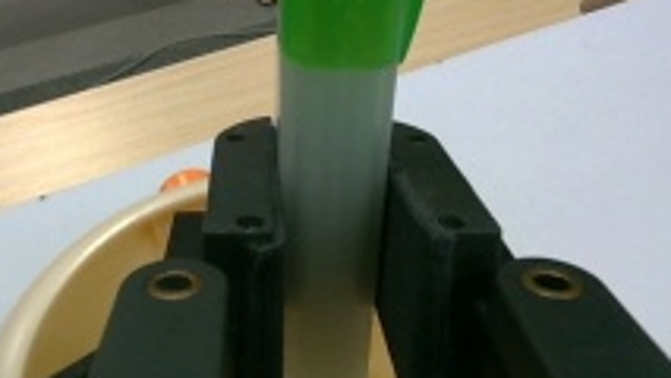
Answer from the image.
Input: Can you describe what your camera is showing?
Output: Black gripper jaws hold an upright, whitish translucent cylinder with a green top, above a cream-coloured round container on a pale surface.
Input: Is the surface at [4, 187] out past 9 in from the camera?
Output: Yes.
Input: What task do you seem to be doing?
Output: Putting a pen or marker into a container, or taking it out
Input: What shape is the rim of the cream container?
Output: Its rim is round.
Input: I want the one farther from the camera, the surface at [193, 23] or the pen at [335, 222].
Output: surface at [193, 23]
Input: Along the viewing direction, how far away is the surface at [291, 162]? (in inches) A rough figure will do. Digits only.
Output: 3
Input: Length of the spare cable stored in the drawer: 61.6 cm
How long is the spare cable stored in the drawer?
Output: The spare cable is 61.6 cm long.
